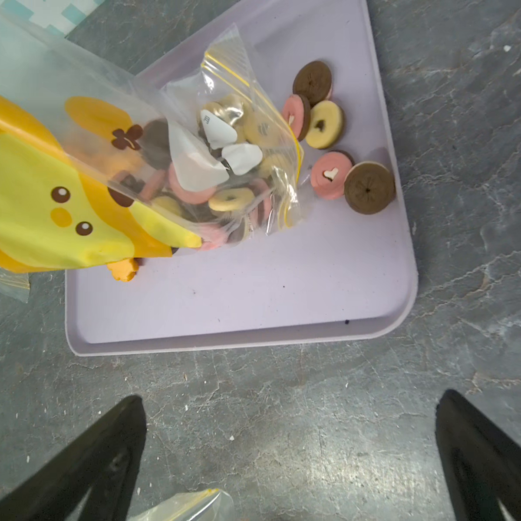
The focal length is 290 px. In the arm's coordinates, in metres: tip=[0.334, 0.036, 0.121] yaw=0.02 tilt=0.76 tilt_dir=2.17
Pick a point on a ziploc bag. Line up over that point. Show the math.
Ziploc bag: at (31, 190)
Spot straight below the gripper: (366, 358)
Offset right in the picture ≈ -0.134 m
Offset up in the picture ≈ 0.085 m
Picture right, in the arm's axes = (cos(yaw), sin(yaw)) = (cos(0.02), sin(0.02)) = (1.000, 0.020)
Picture up, in the arm's axes = (-sin(yaw), cos(yaw)) = (-0.020, 1.000)
Move = offset right × picture right + offset up × picture up = -0.134 × (1.000, 0.020) + 0.085 × (-0.020, 1.000) = (-0.136, 0.082) m
Goal = tip + move = (0.334, 0.036) + (-0.136, 0.082) = (0.198, 0.118) m
Distance to move = √((-0.136)² + 0.082²) = 0.159 m
Lined up to begin with (within 0.02 m)? 0.159 ≥ 0.02, so no
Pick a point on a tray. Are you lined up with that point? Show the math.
Tray: at (323, 281)
Spot straight below the gripper: (366, 358)
Offset right in the picture ≈ -0.028 m
Offset up in the picture ≈ 0.049 m
Picture right, in the arm's axes = (cos(yaw), sin(yaw)) = (cos(0.02), sin(0.02)) = (1.000, 0.020)
Picture up, in the arm's axes = (-sin(yaw), cos(yaw)) = (-0.020, 1.000)
Move = offset right × picture right + offset up × picture up = -0.028 × (1.000, 0.020) + 0.049 × (-0.020, 1.000) = (-0.029, 0.048) m
Goal = tip + move = (0.334, 0.036) + (-0.029, 0.048) = (0.305, 0.084) m
Distance to move = √((-0.029)² + 0.048²) = 0.056 m
Lined up (within 0.02 m)? 0.056 ≥ 0.02, so no
